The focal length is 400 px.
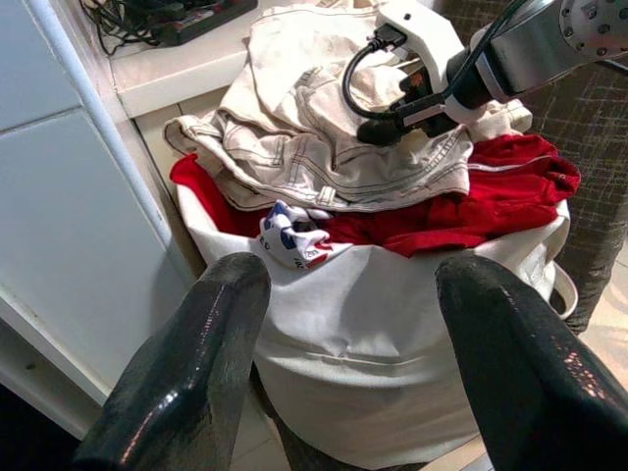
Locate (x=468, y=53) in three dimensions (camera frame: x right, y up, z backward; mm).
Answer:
(109, 130, -286)

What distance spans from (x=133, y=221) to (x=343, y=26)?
1.146 feet

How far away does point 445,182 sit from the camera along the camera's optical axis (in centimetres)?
34.5

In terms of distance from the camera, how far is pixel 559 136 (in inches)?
20.21

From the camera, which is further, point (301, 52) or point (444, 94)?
point (301, 52)

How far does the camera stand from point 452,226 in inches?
13.05

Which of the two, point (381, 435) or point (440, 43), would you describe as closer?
point (440, 43)

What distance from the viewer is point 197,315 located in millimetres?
69

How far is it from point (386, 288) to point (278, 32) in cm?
34.1

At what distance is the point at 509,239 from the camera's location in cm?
30.4

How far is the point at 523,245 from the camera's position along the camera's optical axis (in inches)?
11.91

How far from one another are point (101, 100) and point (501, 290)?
28.2 centimetres

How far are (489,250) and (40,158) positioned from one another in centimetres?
31.8

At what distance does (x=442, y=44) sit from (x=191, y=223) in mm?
250

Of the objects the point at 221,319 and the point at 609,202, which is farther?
the point at 609,202

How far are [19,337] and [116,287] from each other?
90mm

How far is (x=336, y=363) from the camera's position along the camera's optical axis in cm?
33.7

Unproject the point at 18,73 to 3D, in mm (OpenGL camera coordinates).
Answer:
(-175, 94, -233)

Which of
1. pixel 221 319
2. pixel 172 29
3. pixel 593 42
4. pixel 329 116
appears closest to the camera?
pixel 221 319

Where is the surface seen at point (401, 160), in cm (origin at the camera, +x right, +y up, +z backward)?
(7.6, 6.6, -35.9)

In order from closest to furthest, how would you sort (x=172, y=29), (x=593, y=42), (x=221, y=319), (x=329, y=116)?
(x=221, y=319)
(x=593, y=42)
(x=329, y=116)
(x=172, y=29)

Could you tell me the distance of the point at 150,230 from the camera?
33.0 centimetres

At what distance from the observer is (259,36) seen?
466 millimetres
